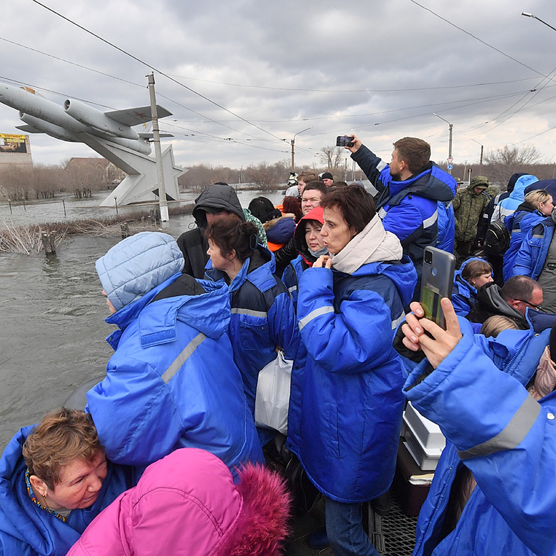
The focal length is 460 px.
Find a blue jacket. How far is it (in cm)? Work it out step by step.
Position in the image: (349, 378)
Edges: (341, 501), (361, 266)
Size in the image = sqrt((361 - 341)**2 + (501 - 266)**2) = 236 px
Real size ~ 78.5 cm
Distance = focal length * real size / size in the image = 460 * 78.5 / 236 = 153.0 cm
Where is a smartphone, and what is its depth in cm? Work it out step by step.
Position in the image: (436, 282)
Edges: (434, 321), (439, 249)
Size in the image = sqrt((439 - 434)**2 + (321 - 249)**2) = 72 px
Real size ~ 15.2 cm
Distance = focal length * real size / size in the image = 460 * 15.2 / 72 = 97.1 cm
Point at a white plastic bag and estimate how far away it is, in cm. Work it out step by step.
Position in the image: (273, 394)
Edges: (270, 427), (280, 350)
Size in the image = sqrt((280 - 270)**2 + (427 - 350)**2) = 78 px
Real size ~ 32.8 cm
Distance = focal length * real size / size in the image = 460 * 32.8 / 78 = 193.4 cm
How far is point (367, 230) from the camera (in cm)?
155.3
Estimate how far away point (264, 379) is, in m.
1.969
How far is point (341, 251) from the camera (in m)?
1.557
